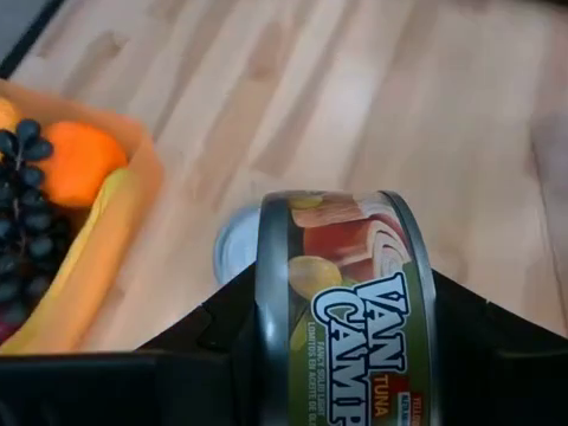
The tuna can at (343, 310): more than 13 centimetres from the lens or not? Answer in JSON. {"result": false}
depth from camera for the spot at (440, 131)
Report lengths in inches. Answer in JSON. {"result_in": 14.0}
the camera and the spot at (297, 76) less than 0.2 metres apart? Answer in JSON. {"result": false}
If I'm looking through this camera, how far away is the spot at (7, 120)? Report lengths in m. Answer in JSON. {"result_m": 0.341}
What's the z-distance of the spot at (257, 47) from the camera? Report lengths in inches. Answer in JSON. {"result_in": 16.0}
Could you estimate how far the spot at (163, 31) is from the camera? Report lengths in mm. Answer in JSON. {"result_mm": 423}
